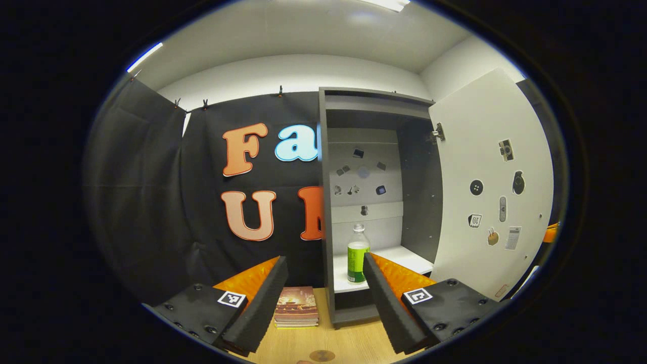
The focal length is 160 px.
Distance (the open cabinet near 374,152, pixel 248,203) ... 69 centimetres.
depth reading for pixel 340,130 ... 70 centimetres.
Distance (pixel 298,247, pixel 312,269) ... 17 centimetres.
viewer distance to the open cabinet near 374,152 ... 70 centimetres.
